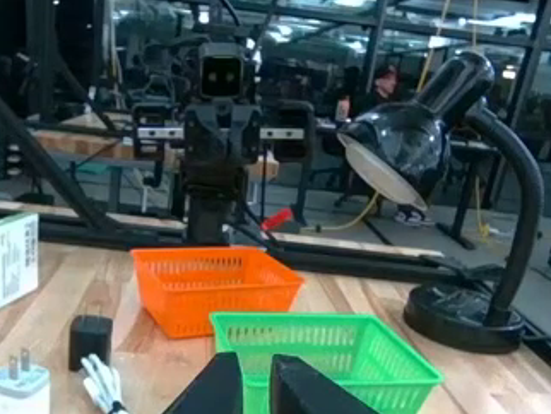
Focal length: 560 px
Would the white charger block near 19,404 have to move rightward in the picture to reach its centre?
yes
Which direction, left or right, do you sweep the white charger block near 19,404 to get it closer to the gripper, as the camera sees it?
right
